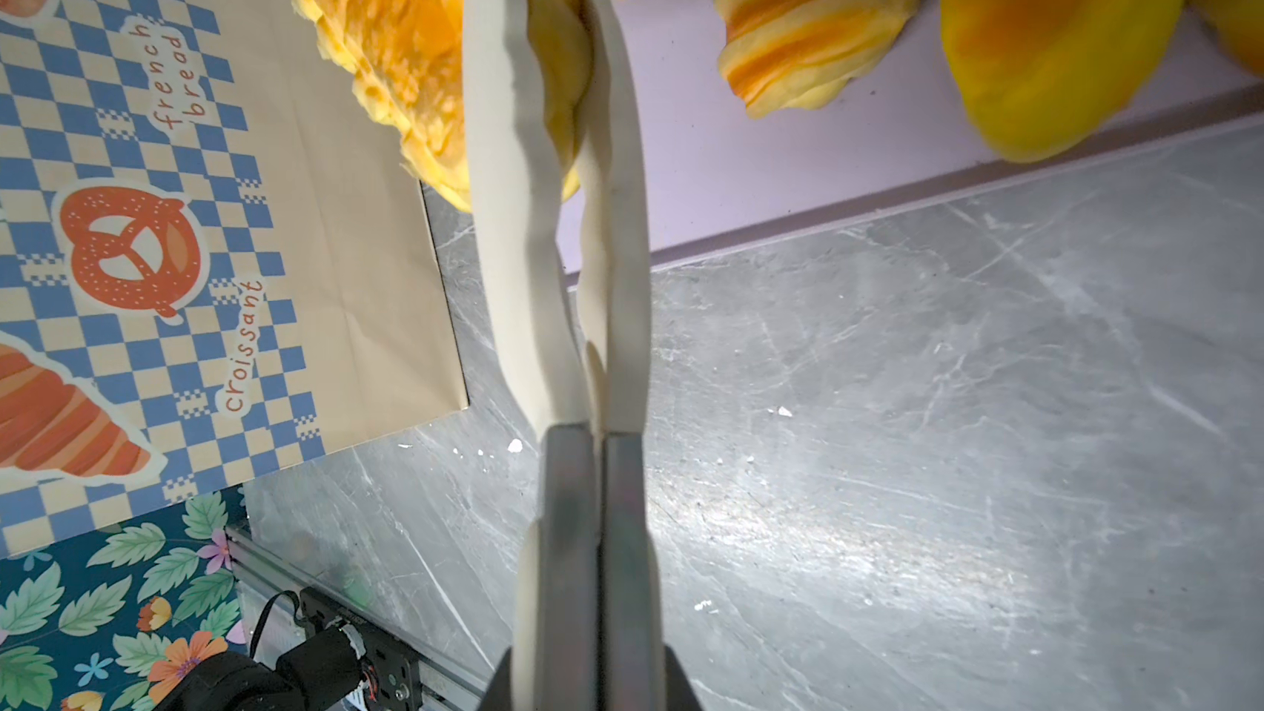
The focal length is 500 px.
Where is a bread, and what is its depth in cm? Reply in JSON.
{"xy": [817, 14], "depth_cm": 16.3}
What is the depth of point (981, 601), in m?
0.199
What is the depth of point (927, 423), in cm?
19.9
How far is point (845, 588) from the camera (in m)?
0.228
